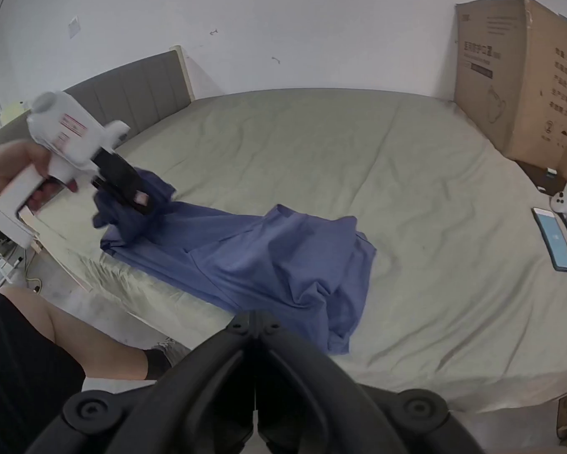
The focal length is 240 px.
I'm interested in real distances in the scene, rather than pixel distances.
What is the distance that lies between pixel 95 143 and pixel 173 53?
1.285 m

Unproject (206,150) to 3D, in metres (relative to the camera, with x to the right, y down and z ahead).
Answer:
(-0.221, -0.223, 0.635)

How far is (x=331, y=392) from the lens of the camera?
2.22 inches

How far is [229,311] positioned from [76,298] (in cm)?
109.9

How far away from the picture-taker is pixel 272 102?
928mm

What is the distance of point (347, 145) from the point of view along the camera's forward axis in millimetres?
558

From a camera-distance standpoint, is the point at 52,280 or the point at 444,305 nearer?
the point at 444,305

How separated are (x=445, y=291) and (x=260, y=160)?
459mm

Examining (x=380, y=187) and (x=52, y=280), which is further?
(x=52, y=280)

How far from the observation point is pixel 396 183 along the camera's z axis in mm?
431

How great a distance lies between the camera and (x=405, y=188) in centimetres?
42.0

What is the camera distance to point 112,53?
113.2cm

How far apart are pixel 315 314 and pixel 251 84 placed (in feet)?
4.330

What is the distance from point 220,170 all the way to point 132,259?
293mm

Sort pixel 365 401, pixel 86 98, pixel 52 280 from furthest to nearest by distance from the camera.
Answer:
pixel 52 280, pixel 86 98, pixel 365 401

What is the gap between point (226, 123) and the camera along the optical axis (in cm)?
78.5

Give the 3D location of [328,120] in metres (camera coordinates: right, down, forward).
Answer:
(0.150, -0.337, 0.700)

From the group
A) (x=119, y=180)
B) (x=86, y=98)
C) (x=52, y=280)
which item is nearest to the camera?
(x=119, y=180)

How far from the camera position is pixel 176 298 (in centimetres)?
29.9

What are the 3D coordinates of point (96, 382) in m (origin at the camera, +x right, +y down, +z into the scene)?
(-0.652, 0.587, 0.550)

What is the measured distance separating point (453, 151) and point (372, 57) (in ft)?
2.382

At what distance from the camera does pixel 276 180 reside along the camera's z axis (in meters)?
0.475

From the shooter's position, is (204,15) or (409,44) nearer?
(409,44)
